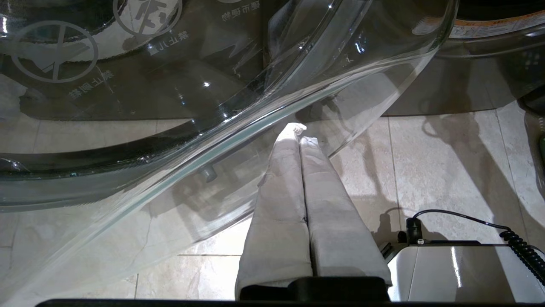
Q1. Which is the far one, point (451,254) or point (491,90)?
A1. I'd go with point (491,90).

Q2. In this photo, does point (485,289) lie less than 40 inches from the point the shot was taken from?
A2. yep

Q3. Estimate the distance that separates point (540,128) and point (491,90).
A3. Somewhere around 10.9 inches.

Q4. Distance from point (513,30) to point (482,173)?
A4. I get 15.5 inches.

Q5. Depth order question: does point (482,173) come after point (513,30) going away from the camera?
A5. yep

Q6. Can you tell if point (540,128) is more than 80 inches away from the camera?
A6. nope

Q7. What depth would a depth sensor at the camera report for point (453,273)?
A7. That's 17.8 inches.

